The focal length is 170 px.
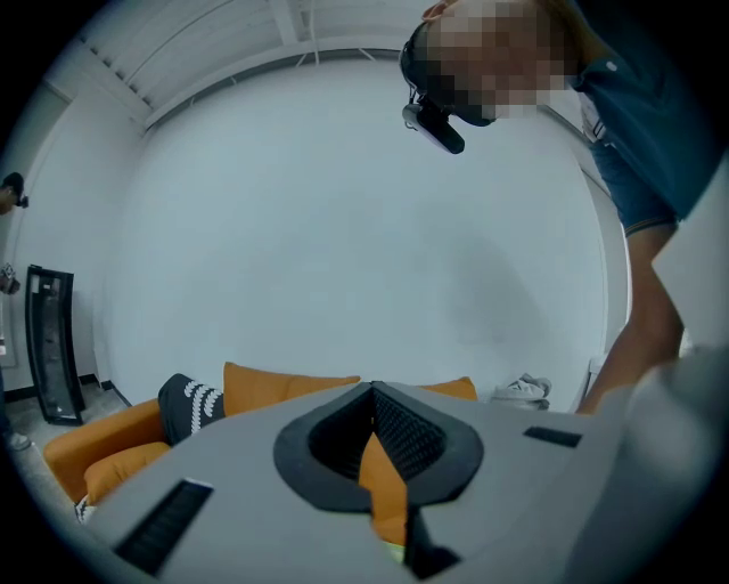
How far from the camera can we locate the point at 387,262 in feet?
1.722

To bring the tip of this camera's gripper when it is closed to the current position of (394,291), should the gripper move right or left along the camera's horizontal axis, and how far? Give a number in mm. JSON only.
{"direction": "right", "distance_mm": 78}

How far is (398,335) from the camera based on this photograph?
497 millimetres

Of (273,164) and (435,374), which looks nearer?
(435,374)

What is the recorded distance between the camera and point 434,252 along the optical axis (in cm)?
52.3

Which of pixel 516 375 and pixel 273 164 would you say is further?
pixel 273 164

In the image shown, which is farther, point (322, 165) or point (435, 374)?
point (322, 165)

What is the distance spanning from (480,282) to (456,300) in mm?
111

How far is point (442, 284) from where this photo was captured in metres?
0.511

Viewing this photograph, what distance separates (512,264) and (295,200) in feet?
2.668

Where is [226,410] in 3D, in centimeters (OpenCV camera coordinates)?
(-36.9, 30.8, 32.5)

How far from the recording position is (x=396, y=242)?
1.735 feet

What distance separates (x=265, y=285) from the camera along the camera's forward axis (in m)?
0.528

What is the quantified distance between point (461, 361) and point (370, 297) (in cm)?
35.3

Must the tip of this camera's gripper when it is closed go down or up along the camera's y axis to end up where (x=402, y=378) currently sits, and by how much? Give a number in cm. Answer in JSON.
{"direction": "down", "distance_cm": 20.3}

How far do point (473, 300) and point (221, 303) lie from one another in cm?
87.9

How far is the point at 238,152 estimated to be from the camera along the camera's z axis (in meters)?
0.559

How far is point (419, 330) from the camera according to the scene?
49.7cm

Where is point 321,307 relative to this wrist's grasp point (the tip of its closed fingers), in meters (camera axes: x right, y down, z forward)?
(-0.144, -0.009, 0.408)

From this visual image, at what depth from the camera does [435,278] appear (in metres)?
0.514

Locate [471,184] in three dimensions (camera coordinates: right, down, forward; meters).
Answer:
(0.402, -0.418, 0.535)

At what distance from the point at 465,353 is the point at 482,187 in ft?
2.032

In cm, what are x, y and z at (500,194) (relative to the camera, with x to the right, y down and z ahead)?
(54.0, -39.7, 53.1)

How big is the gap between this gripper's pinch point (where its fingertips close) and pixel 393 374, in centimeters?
42.7

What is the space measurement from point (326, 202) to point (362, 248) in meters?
0.211
